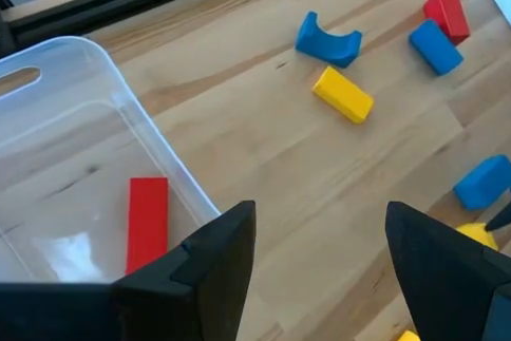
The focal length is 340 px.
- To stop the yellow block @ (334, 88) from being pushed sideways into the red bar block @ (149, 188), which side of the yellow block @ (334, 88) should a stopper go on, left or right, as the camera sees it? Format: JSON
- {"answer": "left"}
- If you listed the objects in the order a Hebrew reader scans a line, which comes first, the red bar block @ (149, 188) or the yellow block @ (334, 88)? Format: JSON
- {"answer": "the yellow block"}
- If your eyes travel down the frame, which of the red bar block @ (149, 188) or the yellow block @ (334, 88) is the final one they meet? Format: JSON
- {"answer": "the red bar block"}
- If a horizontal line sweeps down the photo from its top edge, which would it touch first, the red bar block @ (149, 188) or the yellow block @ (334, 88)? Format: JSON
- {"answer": "the yellow block"}
